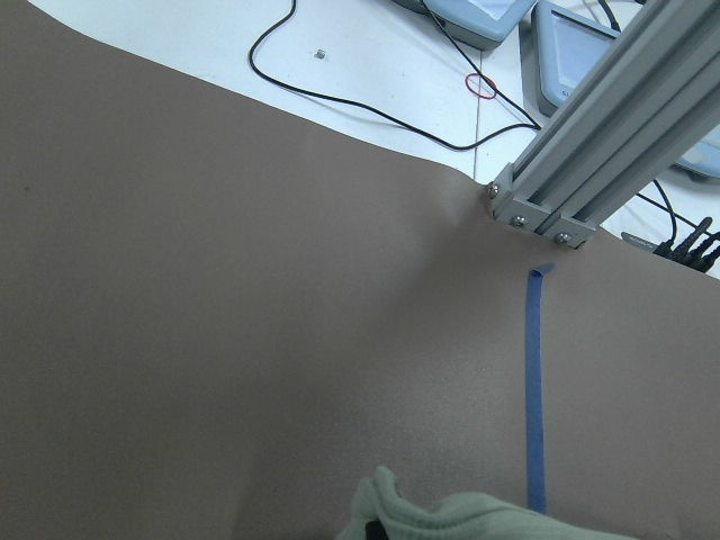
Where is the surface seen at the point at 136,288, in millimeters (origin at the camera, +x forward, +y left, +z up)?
(243, 104, -7)

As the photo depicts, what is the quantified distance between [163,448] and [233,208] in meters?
0.13

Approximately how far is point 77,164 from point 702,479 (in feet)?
1.23

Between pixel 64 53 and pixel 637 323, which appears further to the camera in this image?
pixel 637 323

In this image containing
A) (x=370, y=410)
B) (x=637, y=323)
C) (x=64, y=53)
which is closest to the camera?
(x=370, y=410)

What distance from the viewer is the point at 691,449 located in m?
0.30

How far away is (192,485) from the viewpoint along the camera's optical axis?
0.682 feet

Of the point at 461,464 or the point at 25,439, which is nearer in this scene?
the point at 25,439

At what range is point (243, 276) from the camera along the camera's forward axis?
0.26 m

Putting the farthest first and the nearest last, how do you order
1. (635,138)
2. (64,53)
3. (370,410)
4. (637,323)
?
(637,323)
(64,53)
(635,138)
(370,410)

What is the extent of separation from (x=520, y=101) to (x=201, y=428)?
561 mm

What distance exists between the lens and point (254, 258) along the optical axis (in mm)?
271

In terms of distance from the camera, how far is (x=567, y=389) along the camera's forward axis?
29.2cm

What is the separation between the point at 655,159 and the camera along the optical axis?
28.7 centimetres

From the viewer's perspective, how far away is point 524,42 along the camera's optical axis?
71.7cm

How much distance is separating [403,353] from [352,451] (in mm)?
58

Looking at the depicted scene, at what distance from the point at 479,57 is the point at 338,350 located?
52.9 centimetres

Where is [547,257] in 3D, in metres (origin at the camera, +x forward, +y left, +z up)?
(0.341, -0.122, 0.010)

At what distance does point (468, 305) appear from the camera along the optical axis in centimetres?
30.0

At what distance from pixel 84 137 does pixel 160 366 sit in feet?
0.44

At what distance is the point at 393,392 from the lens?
0.26 meters

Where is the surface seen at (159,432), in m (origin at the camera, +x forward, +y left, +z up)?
(0.214, 0.082, -0.065)

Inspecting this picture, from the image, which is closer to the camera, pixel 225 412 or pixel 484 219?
pixel 225 412
